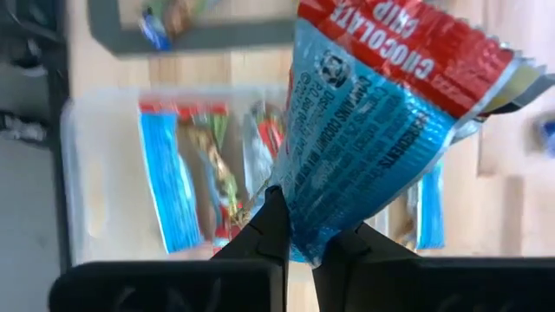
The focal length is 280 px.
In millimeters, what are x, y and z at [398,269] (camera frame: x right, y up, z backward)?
(18, -17, -41)

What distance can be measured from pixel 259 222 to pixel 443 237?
0.230 m

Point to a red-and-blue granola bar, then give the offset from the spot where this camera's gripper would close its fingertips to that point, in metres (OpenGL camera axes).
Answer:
[391, 113], offset (0.010, 0.026, 0.060)

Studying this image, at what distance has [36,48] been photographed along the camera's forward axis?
0.229m

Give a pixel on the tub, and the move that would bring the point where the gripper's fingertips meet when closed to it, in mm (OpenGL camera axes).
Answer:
(87,173), offset (-179, 1, -141)

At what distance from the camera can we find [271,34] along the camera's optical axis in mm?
245

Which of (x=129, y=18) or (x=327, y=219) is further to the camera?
(x=129, y=18)

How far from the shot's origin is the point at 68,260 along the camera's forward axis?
0.836 ft

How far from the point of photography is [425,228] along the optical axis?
0.237 m

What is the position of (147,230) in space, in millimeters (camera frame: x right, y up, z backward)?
(-116, -68, -255)

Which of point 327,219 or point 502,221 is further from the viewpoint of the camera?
point 502,221

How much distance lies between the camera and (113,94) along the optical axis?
0.807 feet

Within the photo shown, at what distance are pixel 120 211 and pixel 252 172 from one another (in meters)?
0.129

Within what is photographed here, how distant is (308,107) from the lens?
2.39 inches

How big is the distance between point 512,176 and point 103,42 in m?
0.384

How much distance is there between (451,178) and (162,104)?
267mm

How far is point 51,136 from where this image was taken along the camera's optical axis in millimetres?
247

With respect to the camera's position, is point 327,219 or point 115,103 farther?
point 115,103

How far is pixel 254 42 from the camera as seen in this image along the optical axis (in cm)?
24.5
